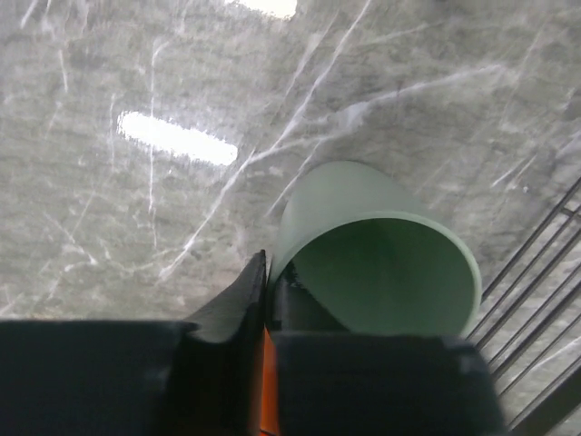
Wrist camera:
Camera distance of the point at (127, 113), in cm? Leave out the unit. 19.8
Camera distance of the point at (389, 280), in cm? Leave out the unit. 17.8
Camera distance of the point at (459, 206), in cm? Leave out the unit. 22.6
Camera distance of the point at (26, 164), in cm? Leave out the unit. 20.9
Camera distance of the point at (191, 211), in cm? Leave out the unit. 22.4
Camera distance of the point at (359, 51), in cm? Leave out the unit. 18.7
